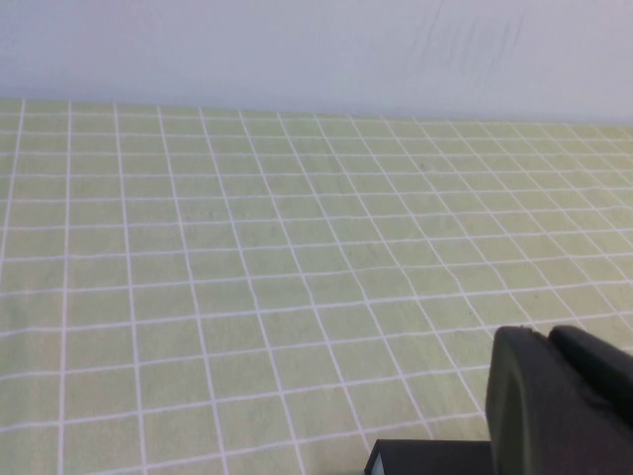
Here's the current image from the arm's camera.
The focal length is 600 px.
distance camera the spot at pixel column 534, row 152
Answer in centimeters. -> It's about 78.0 centimeters away.
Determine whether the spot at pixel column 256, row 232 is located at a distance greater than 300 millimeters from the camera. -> Yes
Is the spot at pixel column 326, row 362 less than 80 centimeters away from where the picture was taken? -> Yes
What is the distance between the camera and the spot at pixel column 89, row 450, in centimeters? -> Roughly 37.2 centimeters from the viewpoint.
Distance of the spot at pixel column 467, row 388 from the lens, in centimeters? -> Looks like 45.8 centimeters.
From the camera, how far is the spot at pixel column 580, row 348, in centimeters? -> About 10.0 centimeters.
